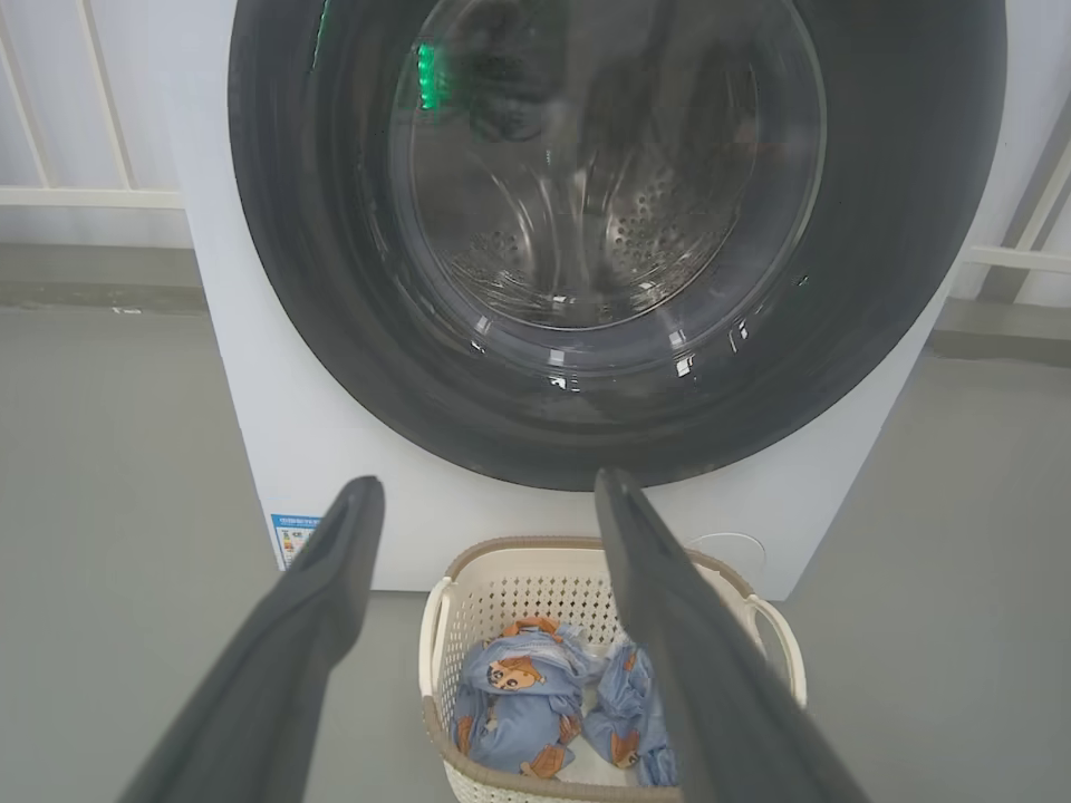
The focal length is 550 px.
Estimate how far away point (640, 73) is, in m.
0.375
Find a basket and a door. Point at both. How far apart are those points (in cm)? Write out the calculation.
Basket: pixel (507, 558), depth: about 55.0 cm
Door: pixel (315, 278), depth: about 39.1 cm
Gap across the image: about 27.5 cm
Depth gap = 55.0 - 39.1 = 15.9 cm
Distance = sqrt(gap across the image^2 + depth gap^2) = sqrt(27.5^2 + 15.9^2) = 31.8 cm
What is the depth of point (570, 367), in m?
0.477
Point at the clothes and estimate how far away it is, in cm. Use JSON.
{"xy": [511, 708], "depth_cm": 45.8}
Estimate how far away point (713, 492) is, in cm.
54.9
